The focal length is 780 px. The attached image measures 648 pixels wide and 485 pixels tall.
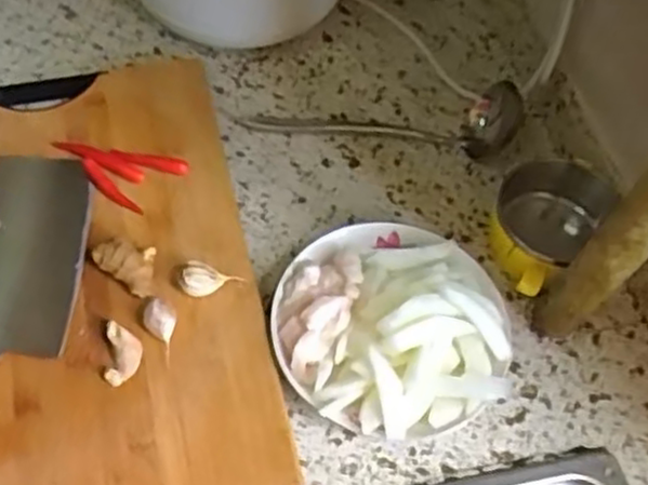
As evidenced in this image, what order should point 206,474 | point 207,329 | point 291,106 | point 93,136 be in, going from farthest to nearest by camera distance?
point 291,106 → point 93,136 → point 207,329 → point 206,474

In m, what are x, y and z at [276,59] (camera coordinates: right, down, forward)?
(-0.046, -0.173, 0.740)

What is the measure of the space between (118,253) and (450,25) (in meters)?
0.414

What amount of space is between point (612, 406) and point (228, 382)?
11.02 inches

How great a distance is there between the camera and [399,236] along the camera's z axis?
0.611 meters

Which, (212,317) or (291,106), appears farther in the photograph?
(291,106)

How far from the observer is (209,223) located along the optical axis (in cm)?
60.8

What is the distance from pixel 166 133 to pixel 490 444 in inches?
14.33

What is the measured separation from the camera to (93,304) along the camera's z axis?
0.561 metres

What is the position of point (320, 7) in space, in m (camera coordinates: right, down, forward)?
(-0.004, -0.201, 0.672)

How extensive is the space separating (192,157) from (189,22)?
13.7cm

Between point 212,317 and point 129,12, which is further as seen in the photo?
point 129,12

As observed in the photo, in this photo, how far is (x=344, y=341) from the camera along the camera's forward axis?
21.98 inches

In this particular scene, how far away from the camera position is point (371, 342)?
0.545 metres

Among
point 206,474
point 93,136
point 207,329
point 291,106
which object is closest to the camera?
point 206,474

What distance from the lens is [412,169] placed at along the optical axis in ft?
2.260

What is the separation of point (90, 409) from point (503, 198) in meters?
0.379

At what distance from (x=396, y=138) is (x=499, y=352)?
0.743 feet

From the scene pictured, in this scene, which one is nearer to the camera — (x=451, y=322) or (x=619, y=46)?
(x=451, y=322)

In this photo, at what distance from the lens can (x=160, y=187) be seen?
62.6cm

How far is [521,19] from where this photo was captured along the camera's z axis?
0.746 m

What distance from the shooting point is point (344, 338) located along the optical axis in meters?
0.560

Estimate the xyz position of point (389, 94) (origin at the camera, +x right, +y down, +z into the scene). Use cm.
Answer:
(5.9, -13.6, 73.1)
